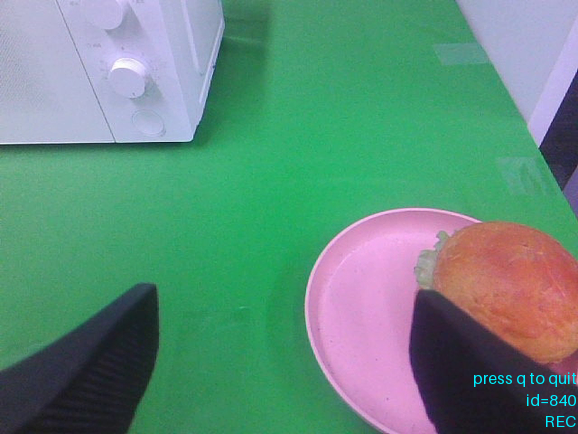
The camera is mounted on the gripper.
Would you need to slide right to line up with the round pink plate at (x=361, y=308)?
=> yes
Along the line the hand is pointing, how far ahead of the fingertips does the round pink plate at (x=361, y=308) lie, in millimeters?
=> Around 185 mm forward.
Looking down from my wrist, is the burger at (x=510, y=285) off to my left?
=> no
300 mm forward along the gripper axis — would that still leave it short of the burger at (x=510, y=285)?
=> no
